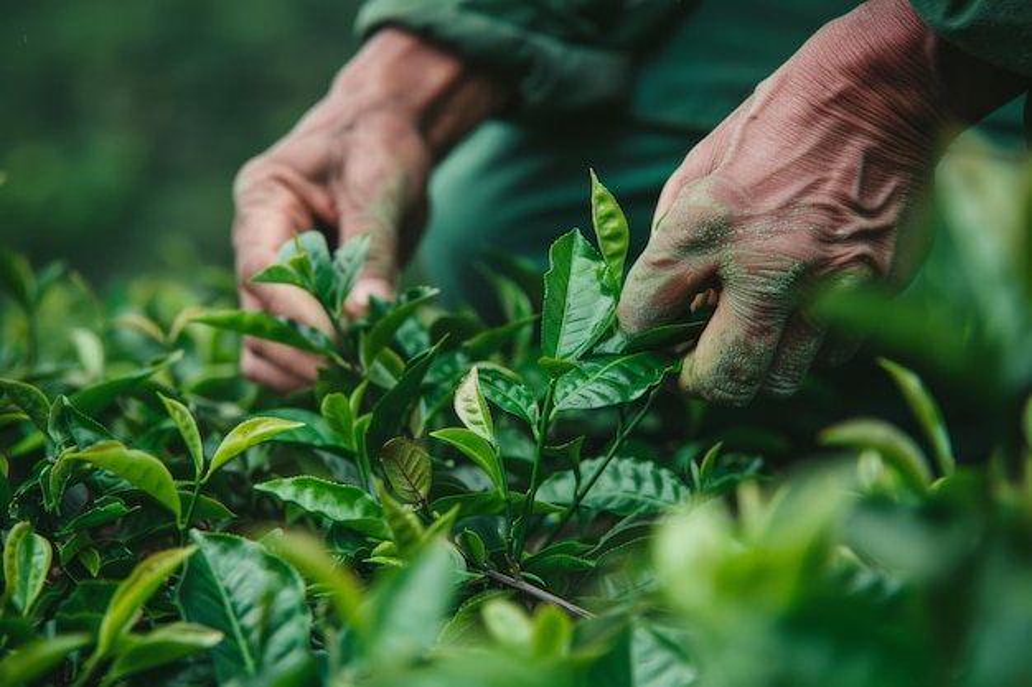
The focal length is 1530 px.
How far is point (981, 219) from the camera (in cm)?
55.2
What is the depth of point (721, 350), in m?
0.75
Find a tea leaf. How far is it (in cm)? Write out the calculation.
Position in the image: (620, 486)
Edges: (541, 486), (686, 488)
Span in the image = √((686 − 541)² + (488 − 486)²) = 145 px
True span ≈ 7.0 cm
Distance from the camera = focal length × true span ÷ span in the image = 1530 × 7.0 ÷ 145 = 73.9 cm
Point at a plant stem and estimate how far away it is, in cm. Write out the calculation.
Position in the image: (534, 473)
Edges: (516, 562), (554, 378)
Span in the image = √((554 − 516)² + (562 − 378)²) = 188 px
True span ≈ 8.3 cm
Distance from the camera = focal length × true span ÷ span in the image = 1530 × 8.3 ÷ 188 = 67.5 cm
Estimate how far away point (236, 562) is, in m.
0.62
